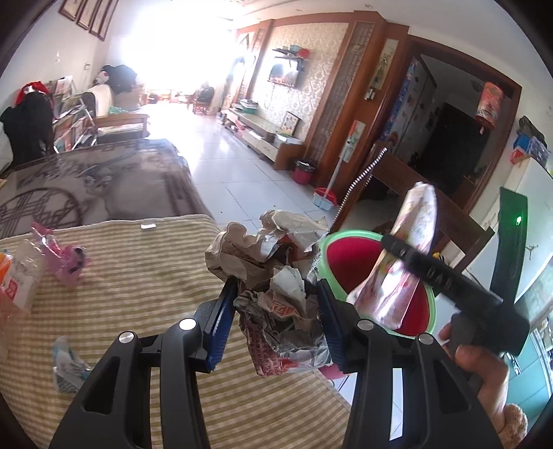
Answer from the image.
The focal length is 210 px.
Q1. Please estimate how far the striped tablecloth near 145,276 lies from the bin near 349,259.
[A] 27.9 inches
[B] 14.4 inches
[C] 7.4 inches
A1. [B] 14.4 inches

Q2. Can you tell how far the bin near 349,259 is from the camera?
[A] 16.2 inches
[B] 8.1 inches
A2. [A] 16.2 inches

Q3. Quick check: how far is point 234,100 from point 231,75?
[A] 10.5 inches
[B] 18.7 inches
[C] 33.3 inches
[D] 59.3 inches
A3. [C] 33.3 inches

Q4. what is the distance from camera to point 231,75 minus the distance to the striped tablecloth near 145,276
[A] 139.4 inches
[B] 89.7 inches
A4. [A] 139.4 inches

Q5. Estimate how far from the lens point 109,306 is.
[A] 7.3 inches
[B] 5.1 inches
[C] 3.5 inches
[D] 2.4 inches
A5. [A] 7.3 inches

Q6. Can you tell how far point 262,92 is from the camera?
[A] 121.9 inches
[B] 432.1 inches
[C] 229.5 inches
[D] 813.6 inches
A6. [A] 121.9 inches

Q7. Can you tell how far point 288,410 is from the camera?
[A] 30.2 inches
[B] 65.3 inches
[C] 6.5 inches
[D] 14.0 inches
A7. [C] 6.5 inches

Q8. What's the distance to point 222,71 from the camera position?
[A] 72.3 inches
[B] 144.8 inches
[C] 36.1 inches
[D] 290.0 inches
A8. [B] 144.8 inches

